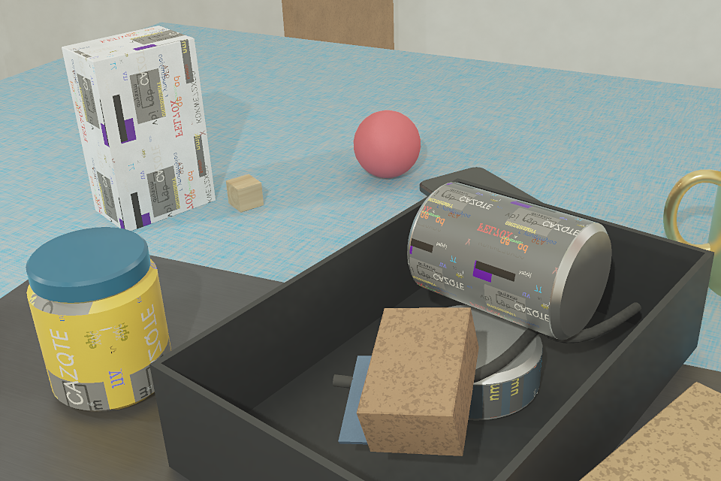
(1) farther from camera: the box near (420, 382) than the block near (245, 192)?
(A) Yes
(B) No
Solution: (B)
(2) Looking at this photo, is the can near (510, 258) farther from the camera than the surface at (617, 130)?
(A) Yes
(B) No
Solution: (B)
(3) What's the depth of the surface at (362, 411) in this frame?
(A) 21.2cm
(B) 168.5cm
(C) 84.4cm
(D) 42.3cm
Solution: (D)
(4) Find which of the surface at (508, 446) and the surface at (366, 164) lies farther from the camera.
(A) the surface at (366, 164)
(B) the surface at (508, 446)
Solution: (A)
